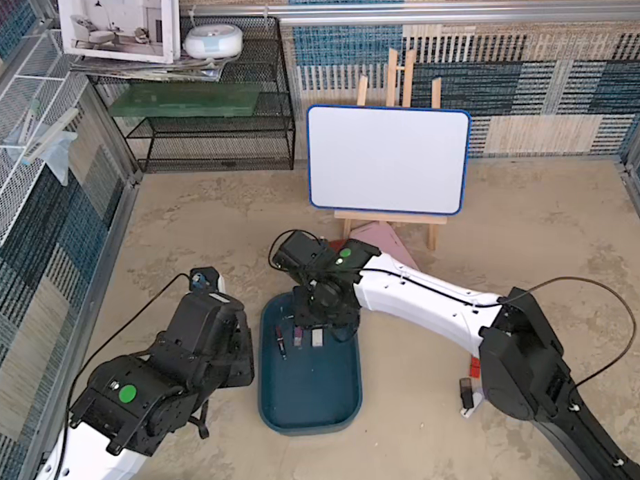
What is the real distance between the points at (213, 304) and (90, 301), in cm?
68.4
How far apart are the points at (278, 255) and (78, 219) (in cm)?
54.5
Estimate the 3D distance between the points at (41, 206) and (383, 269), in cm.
66.2
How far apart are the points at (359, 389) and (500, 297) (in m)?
0.342
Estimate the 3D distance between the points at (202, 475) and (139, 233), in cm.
52.1
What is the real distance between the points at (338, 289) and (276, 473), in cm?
35.3
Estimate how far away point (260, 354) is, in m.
0.874
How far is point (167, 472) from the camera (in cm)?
82.2
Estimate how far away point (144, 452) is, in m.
0.468
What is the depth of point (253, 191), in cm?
118.3
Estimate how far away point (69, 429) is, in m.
0.451
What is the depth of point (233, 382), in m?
0.640
